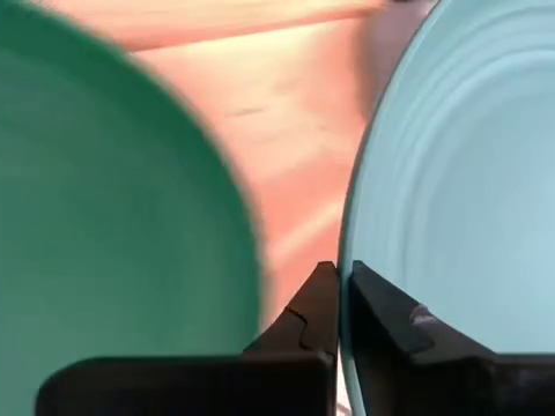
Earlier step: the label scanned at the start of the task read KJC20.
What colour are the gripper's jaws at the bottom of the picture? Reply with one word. Black
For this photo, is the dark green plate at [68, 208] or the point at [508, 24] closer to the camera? The point at [508, 24].
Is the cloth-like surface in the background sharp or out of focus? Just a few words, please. Blurry and out of focus
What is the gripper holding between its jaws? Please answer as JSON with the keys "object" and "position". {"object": "rim of the plate on the right", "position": "between the gripper's jaws"}
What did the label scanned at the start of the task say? The label scanned at the start read KJC20.
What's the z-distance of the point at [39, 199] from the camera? 13.8 cm.
